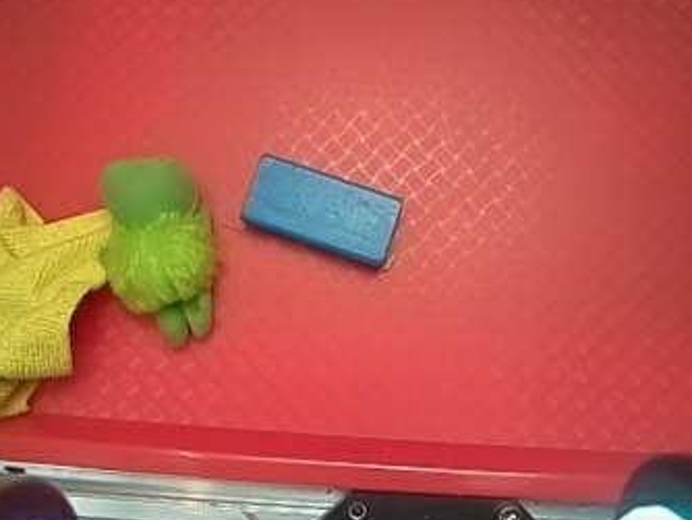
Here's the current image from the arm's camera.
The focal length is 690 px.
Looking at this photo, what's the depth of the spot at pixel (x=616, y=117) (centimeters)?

31.2

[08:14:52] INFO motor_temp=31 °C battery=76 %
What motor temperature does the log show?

The log shows a motor temperature of 31 °C.

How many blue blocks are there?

Just one.

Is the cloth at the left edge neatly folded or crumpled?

The cloth is crumpled.

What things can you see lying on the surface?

I can see a yellow cloth, a fuzzy green plush toy and a blue rectangular block.

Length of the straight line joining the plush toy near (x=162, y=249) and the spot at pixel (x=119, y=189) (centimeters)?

3.0

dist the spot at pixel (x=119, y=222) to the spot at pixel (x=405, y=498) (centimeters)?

16.3

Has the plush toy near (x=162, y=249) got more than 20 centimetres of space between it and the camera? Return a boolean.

True

